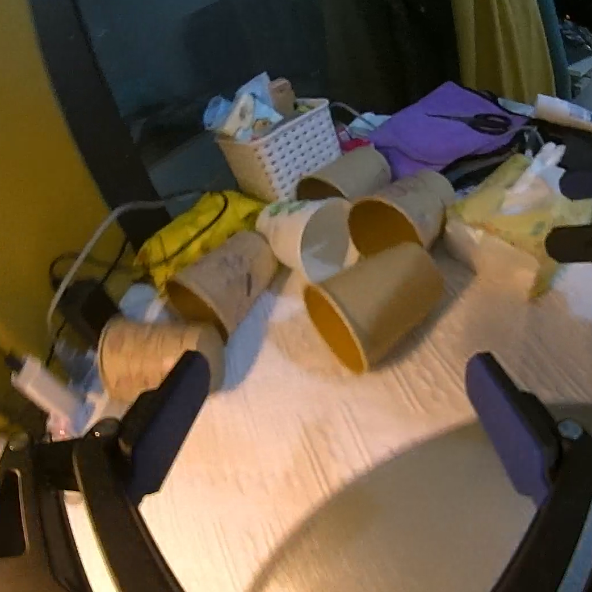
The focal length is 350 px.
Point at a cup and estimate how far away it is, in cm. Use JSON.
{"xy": [376, 302], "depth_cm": 20.3}
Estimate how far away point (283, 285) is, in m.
0.32
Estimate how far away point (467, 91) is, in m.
0.44
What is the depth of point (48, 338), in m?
0.23
